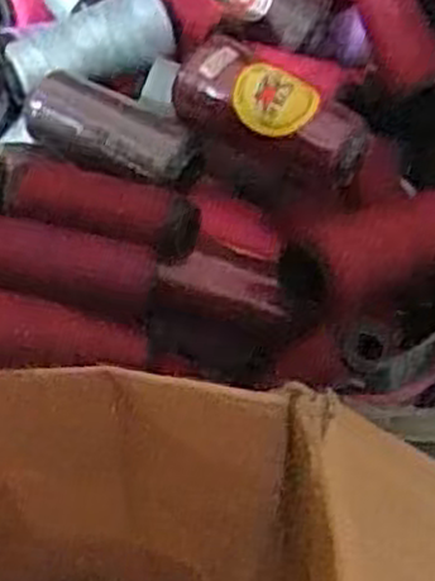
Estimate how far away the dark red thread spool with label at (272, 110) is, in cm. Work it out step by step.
Opposite edges: (172, 86), (371, 136)
Real span ≈ 11.6 cm
Span in pixels = √((371 − 172)² + (136 − 86)²) = 205 px
Focal length ≈ 920 px
Distance = focal length × real span ÷ span in pixels = 920 × 11.6 ÷ 205 = 52.1 cm
